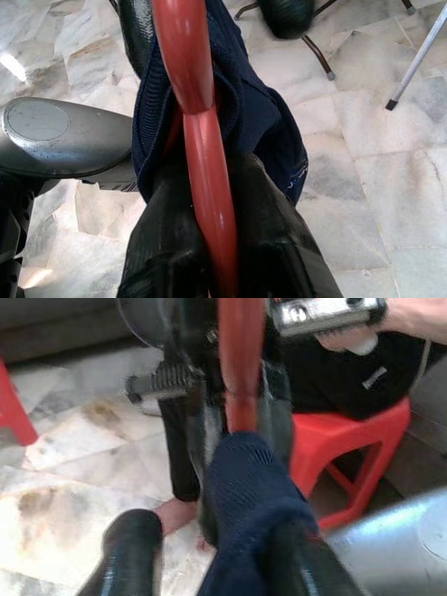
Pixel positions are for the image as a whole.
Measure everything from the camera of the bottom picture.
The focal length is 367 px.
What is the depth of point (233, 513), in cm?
8.9
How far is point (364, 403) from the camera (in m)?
0.598
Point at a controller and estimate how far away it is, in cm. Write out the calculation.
Location: (338, 307)
Edges: (274, 324), (385, 301)
Size in pixels = √((385 − 274)² + (324 − 301)²) = 113 px
Real size ≈ 4.2 cm
Depth = focal length × real size ÷ size in pixels = 367 × 4.2 ÷ 113 = 13.6 cm
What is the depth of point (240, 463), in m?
0.099
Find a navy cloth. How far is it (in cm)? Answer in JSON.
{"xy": [248, 512], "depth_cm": 8.6}
